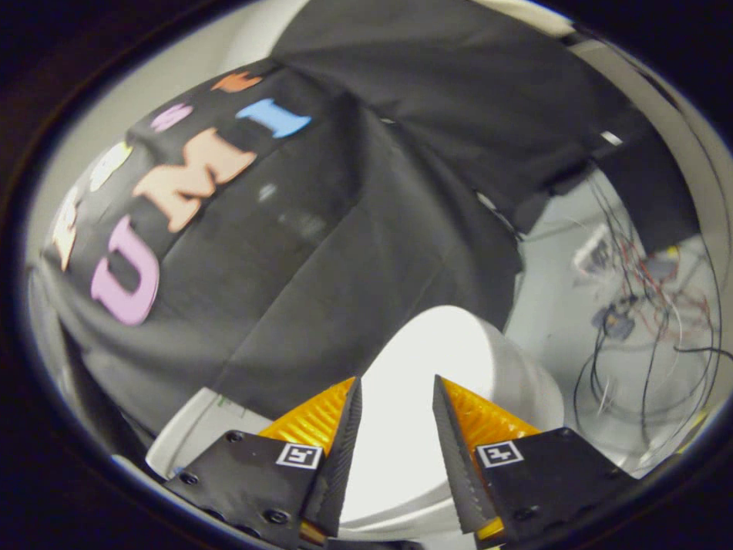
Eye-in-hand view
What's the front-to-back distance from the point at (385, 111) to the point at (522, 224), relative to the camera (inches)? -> 7.2
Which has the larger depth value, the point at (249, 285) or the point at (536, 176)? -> point at (536, 176)
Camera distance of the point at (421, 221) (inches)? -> 32.1
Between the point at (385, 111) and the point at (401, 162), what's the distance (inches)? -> 10.5
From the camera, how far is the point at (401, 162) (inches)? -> 32.1
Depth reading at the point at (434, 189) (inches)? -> 32.5
